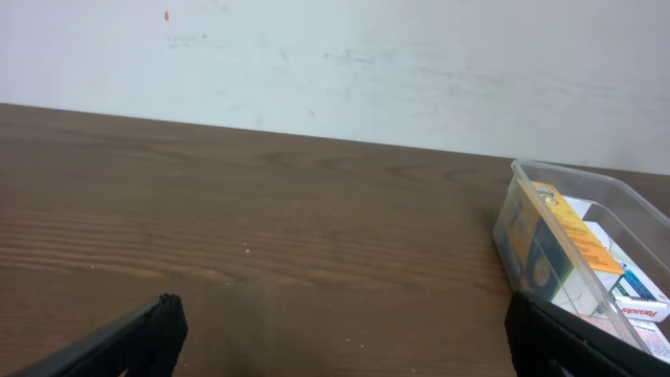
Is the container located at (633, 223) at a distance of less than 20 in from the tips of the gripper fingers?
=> Yep.
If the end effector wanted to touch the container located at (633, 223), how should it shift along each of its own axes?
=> 12.3 in right, then 4.6 in down, then 9.2 in forward.
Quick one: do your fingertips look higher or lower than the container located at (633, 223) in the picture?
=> Lower.
